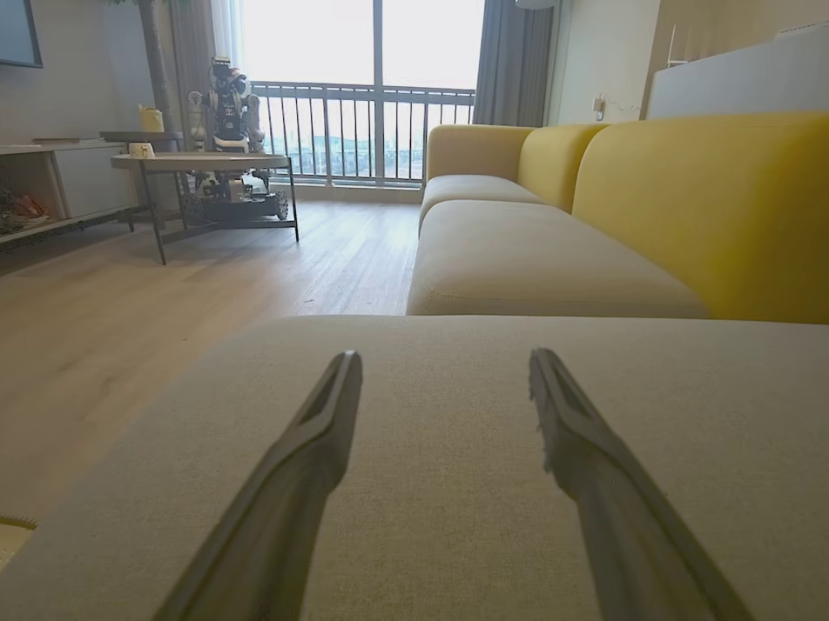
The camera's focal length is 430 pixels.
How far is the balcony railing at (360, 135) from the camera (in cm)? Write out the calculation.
Real size ≈ 84.1 cm
Endpoints: (359, 184), (362, 86)
Size in the image = √((362 − 359)² + (184 − 86)²) = 98 px
Depth = focal length × real size / size in the image = 430 × 84.1 / 98 = 369.0 cm
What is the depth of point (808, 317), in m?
0.745
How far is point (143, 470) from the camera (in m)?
0.305
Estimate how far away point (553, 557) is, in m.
0.248
